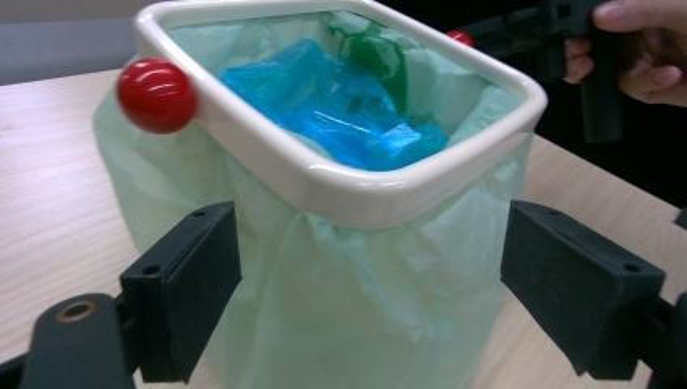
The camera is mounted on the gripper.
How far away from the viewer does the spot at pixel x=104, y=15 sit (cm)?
Approximately 135.5 centimeters.
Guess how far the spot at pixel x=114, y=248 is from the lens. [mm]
It's roughly 239 millimeters from the lens.
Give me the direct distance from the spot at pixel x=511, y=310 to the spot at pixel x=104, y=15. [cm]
Straight line: 171.1 centimeters.
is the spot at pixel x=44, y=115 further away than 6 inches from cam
yes
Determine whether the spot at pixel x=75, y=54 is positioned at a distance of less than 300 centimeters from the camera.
yes
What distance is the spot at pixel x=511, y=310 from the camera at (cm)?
Approximately 25.6 centimeters.
